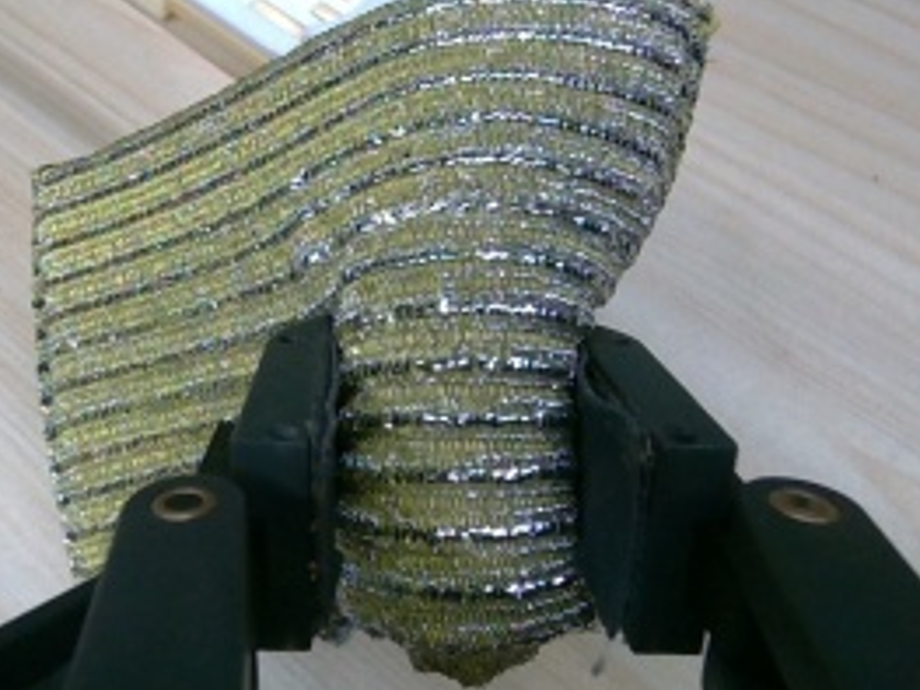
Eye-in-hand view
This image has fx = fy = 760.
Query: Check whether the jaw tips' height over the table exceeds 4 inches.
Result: no
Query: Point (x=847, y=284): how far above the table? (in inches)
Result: Its height is 0.0 inches.
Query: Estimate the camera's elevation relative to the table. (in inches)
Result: The camera is at 7.1 inches.
